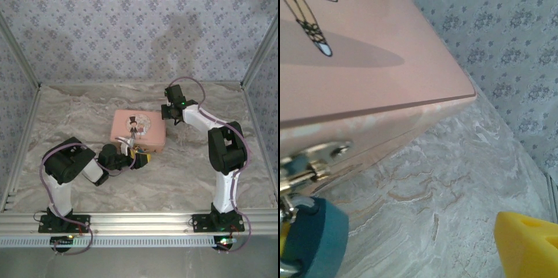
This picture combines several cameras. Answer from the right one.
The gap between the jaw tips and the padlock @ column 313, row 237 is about 3.8 cm.
